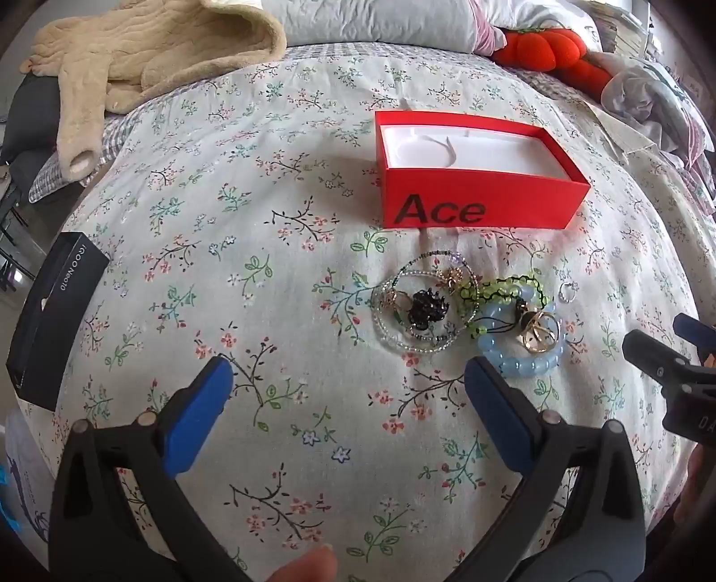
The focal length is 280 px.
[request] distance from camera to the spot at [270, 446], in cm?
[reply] 12.6
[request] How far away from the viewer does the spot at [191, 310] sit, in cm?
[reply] 17.4
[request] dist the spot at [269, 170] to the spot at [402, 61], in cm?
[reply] 33.5
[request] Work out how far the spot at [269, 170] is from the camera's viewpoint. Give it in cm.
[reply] 25.2
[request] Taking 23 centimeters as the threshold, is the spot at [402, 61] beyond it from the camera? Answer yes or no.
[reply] yes
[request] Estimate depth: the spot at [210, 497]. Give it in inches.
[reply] 4.2
